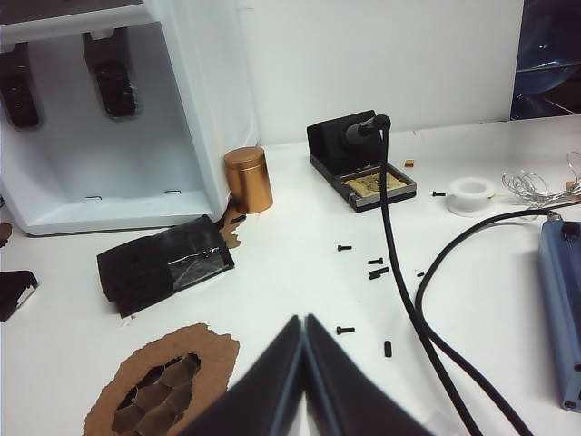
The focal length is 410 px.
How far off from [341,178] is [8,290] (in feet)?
1.174

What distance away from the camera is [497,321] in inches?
11.68

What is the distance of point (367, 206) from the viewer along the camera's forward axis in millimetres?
446

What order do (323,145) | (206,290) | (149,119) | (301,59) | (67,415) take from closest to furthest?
(67,415) → (206,290) → (149,119) → (323,145) → (301,59)

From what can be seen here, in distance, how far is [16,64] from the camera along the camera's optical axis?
388 mm

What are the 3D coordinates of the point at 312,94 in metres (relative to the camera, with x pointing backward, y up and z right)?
(-0.625, 0.185, 0.026)

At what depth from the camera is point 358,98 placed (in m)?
0.624

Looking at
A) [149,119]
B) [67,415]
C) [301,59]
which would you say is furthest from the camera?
[301,59]

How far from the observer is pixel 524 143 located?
0.536 metres

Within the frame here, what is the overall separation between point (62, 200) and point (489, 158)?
0.528 m

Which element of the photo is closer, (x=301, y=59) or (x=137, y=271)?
(x=137, y=271)

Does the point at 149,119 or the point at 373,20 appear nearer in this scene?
the point at 149,119

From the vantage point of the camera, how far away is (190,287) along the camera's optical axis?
0.373 metres

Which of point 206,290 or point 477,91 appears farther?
point 477,91

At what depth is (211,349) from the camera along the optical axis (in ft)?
1.018

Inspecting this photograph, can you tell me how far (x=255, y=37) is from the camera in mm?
585

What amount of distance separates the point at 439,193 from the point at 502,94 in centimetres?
26.6

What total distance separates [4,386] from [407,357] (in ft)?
0.968

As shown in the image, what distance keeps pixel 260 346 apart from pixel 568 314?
20.4 centimetres

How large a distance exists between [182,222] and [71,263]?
119mm

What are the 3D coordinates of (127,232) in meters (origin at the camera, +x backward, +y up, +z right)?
(-0.470, -0.017, -0.191)

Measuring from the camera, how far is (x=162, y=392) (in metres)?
0.285

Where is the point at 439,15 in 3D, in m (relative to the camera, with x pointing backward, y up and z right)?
(-0.560, 0.271, 0.194)
